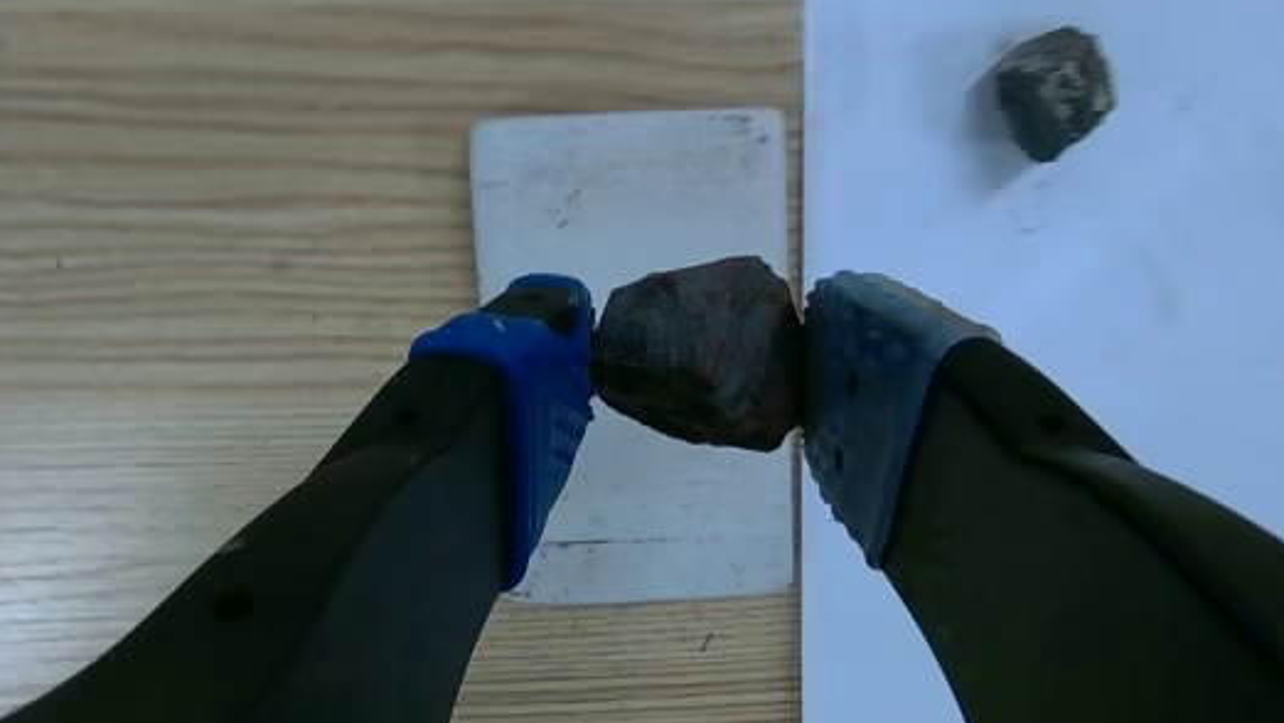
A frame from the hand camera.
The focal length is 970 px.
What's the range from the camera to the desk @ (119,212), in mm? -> 203 millimeters.
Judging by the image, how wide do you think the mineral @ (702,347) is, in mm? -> 30 millimeters.
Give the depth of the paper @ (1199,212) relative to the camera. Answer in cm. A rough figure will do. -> 21 centimeters.
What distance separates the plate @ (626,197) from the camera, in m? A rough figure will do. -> 0.19 meters.
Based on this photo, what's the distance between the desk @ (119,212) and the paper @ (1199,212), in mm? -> 230 millimeters.
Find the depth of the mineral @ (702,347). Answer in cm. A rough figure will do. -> 13 centimeters.
